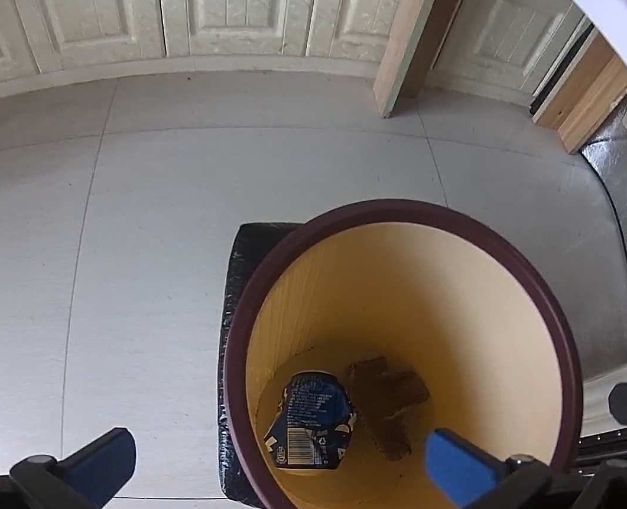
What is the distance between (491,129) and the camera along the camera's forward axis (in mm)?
1141

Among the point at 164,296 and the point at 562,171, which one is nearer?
the point at 164,296

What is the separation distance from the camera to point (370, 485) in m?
0.42

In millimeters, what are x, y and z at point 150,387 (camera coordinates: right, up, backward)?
(-276, -220, -689)

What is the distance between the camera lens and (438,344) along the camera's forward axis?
0.42m

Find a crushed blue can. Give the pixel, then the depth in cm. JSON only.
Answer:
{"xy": [311, 421], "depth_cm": 42.0}

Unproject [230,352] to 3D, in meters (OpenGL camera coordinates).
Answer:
(-0.047, -0.055, -0.242)

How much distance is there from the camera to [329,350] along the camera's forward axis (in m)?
0.47

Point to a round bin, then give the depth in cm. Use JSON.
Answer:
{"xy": [559, 324], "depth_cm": 28.2}

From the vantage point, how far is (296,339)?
16.63 inches

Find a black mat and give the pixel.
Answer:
[249, 259]

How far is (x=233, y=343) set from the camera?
244mm

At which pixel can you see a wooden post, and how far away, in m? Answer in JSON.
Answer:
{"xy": [412, 18], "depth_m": 0.834}

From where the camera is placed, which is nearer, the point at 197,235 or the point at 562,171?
the point at 197,235

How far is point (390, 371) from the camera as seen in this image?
0.48m

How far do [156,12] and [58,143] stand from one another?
1.269ft

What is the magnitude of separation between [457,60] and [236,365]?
1118 millimetres

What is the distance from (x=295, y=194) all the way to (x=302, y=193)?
0.01 metres

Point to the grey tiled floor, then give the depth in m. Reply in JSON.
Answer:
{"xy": [45, 253], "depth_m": 0.775}

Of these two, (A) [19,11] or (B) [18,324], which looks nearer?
(B) [18,324]

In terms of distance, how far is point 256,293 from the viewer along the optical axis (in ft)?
0.85

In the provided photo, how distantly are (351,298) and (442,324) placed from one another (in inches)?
3.53
